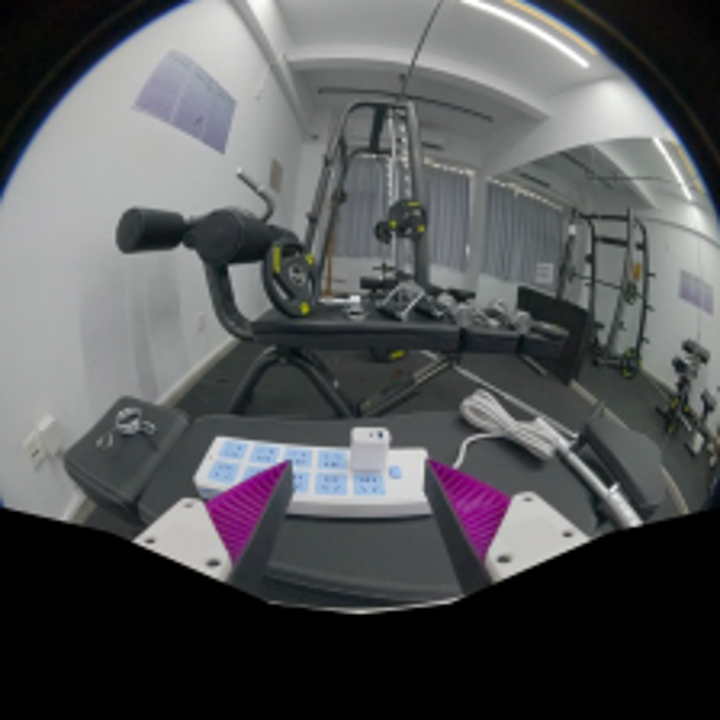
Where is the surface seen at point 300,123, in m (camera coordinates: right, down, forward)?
(-0.789, -3.101, 2.639)

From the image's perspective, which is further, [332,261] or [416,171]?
[332,261]

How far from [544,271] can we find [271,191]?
295.4 cm

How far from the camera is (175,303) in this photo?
4.033 ft

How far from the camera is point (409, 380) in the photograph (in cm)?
104.2

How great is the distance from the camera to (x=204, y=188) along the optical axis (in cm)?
121.0

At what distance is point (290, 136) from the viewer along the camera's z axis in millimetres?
2472

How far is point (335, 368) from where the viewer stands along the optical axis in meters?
1.977

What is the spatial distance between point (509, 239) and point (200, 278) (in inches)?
187.62

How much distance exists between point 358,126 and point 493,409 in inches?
174.85

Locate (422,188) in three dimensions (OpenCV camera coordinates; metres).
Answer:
(0.485, -1.332, 1.864)

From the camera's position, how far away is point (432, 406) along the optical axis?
61.43 inches

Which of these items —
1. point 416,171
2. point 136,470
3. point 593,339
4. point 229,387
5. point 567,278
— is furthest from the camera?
point 567,278

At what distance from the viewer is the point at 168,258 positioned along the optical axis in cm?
108.6

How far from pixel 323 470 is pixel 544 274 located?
3047mm

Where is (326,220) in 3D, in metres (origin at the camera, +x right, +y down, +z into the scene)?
(-0.498, -2.024, 3.741)

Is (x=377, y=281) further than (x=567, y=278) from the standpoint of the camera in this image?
No

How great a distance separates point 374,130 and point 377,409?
2.760m

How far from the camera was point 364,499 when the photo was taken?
0.944 ft

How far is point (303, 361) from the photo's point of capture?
3.182ft

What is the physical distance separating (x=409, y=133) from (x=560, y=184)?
393.2 centimetres

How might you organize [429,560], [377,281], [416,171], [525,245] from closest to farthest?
[429,560] → [416,171] → [377,281] → [525,245]

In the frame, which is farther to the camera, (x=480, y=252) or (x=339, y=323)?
(x=480, y=252)
